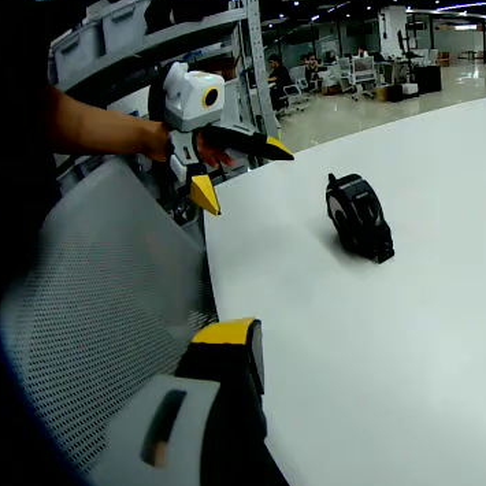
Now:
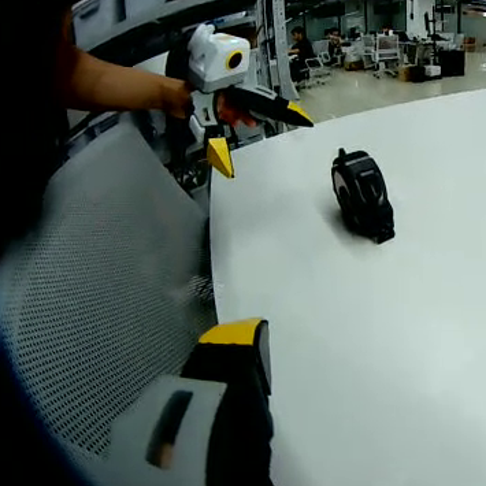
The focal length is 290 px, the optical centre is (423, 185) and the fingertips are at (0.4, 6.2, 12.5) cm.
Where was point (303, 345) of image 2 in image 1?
[305, 364]
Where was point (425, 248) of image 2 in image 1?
[423, 264]
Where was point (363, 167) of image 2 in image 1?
[358, 190]
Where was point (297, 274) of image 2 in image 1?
[301, 299]
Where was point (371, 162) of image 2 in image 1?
[365, 184]
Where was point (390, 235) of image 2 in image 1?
[390, 253]
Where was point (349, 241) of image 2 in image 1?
[349, 263]
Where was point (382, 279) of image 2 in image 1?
[382, 297]
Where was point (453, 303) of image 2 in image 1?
[458, 313]
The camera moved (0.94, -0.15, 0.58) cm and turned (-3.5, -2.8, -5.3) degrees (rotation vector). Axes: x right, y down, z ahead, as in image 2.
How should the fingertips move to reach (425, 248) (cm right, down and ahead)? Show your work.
Same point in image 1: (423, 264)
Lens distortion: small
Without the rotation = (423, 264) rotated by (3.5, 2.8, 5.3) degrees = (431, 246)
Shift in x = 431 - 425 = 6 px, too small to triangulate
Depth ≈ 32.4 cm
Right of the camera = (x - centre x) * depth / focal length = (425 - 423) * 32.4 / 290 = 0.2 cm
Down from the camera = (y - centre y) * depth / focal length = (248 - 185) * 32.4 / 290 = 7.0 cm
Offset = (right, down, depth) - fingertips = (0.2, 7.0, 32.4) - (0.4, 6.2, 12.5) = (-0.2, 0.8, 19.9) cm
If I closed now, would that point be between the fingertips? no
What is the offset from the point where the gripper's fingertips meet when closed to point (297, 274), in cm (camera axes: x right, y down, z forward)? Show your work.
Same point in image 1: (301, 299)
Lens distortion: too large to triangulate
Depth ≈ 28.4 cm
Right of the camera ≈ -13.7 cm
Down from the camera ≈ 9.7 cm
Offset = (right, down, depth) - fingertips = (-13.7, 9.7, 28.4) - (0.4, 6.2, 12.5) = (-14.1, 3.5, 15.9) cm
If I closed now, would that point be between the fingertips? no
